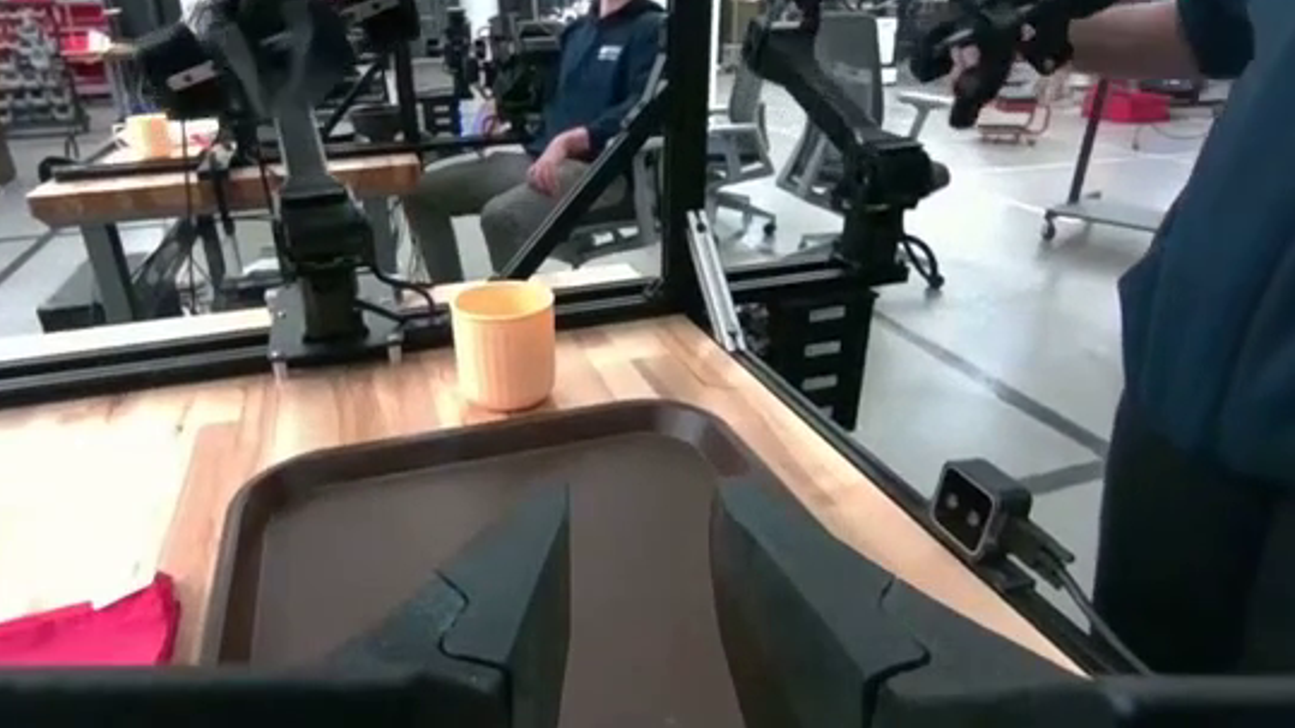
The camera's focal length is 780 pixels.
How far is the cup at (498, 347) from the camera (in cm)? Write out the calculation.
Real size ≈ 8.1 cm
Opposite edges: (455, 347), (553, 347)
Size in the image = 553 - 455 = 98 px
Depth = focal length * real size / size in the image = 780 * 8.1 / 98 = 64.5 cm
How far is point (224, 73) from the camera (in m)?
0.531
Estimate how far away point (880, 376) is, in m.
2.469
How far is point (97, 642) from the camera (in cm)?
41.8
